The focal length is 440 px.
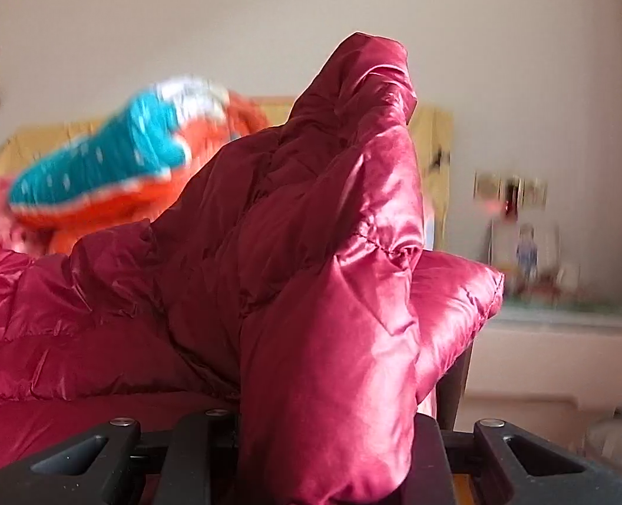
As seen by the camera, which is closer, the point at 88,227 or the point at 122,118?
the point at 122,118

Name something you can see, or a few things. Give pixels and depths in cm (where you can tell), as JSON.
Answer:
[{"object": "bedside table", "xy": [556, 350], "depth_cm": 82.2}, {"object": "jacket", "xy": [320, 297]}]

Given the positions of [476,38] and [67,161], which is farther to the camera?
[476,38]

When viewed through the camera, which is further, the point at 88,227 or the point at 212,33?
the point at 212,33

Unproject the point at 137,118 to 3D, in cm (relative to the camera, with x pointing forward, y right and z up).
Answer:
(72.0, -31.1, 24.8)

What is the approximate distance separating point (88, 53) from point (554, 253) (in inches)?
70.29

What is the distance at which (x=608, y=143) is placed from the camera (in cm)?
109.6

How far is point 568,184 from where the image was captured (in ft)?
3.759

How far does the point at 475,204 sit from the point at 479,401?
573mm

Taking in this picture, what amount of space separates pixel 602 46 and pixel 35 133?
2.061m

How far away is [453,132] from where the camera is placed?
120.1 centimetres

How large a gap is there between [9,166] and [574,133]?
6.663 ft

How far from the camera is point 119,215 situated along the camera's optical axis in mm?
822

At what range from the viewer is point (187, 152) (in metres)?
0.839

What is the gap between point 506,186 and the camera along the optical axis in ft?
3.892

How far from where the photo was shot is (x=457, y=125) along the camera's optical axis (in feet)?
3.925

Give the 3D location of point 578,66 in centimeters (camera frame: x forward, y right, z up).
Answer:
(108.1, 82.2, 59.9)

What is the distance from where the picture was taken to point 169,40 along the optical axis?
1346mm
